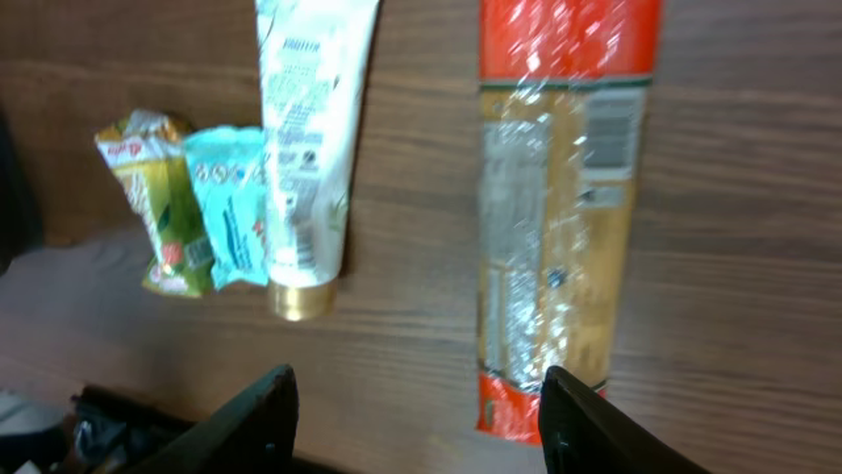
Q: In top-left-origin pixel coordinates, is the y of the white tube minus the y of the packet located at (138, 144) positive or negative? Answer in JSON.
A: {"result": "negative"}
Q: If I poke the right side of the packet located at (138, 144), as seen in the image, does it move closer to the white tube? Answer in JSON.
A: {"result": "no"}
Q: A lid slides in horizontally and hides the white tube only after hiding the packet located at (138, 144). From which side of the image does it enter: left or right? Answer in JSON.
A: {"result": "left"}
Q: Suppose the picture were reflected as in a mirror. Where would the gold cap located at (296, 303) sit relative to the gripper, right or left? Answer in JSON.
A: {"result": "right"}
Q: If you read the image row by row starting at the bottom edge, which of the gold cap located at (296, 303) or the white tube comes up first? Answer in JSON.
A: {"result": "the gold cap"}
